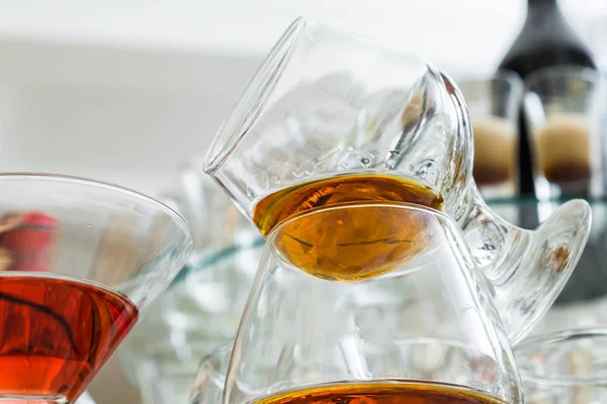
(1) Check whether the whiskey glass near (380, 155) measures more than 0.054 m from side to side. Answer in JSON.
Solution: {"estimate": true}
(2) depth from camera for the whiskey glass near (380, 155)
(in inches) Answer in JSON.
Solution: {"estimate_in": 17.2}
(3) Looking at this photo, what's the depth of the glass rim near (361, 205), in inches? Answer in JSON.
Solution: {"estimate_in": 16.0}
